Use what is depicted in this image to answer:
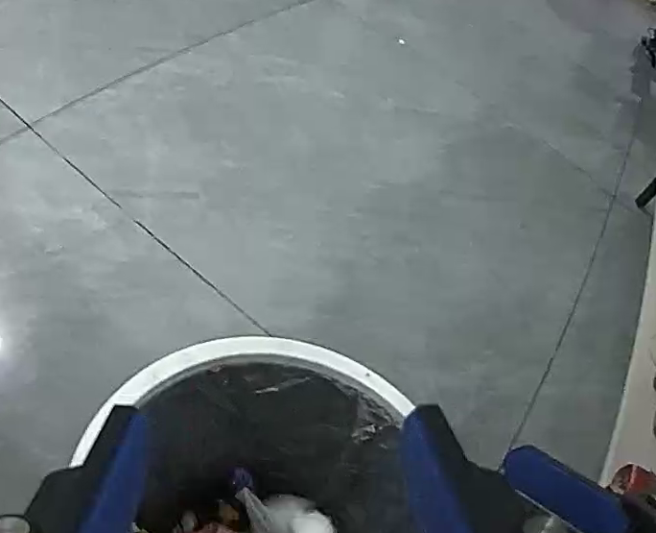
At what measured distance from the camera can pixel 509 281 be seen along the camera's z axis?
0.909 metres

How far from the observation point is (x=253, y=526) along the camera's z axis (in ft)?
1.509

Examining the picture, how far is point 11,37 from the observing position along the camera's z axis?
88.6 centimetres

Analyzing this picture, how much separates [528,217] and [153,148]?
660 millimetres

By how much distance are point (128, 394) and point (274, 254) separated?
1.529 feet

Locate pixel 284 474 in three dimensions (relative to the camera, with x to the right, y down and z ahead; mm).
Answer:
(-36, 182, 492)

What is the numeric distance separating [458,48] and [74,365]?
116.4 centimetres

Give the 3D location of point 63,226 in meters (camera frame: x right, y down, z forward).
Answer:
(-0.337, -0.052, 0.700)

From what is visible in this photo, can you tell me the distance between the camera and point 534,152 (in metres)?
1.176

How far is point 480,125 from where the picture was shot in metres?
1.166

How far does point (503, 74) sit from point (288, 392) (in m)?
1.203

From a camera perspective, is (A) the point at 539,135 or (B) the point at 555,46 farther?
(B) the point at 555,46

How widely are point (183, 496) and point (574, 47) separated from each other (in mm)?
1780

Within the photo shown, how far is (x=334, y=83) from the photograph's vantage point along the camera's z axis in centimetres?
108.1

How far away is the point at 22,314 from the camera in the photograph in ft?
2.001

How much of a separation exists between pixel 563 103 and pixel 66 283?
125.6 centimetres

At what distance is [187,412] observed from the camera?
1.272 feet

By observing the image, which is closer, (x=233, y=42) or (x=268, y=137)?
(x=268, y=137)

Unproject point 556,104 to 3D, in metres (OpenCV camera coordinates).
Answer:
(0.581, -0.403, 1.367)

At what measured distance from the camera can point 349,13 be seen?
1284mm

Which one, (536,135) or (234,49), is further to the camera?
(536,135)

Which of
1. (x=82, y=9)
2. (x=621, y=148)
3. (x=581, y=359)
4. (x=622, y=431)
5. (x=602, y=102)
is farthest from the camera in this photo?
(x=602, y=102)

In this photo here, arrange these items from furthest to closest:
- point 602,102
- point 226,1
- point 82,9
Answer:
1. point 602,102
2. point 226,1
3. point 82,9
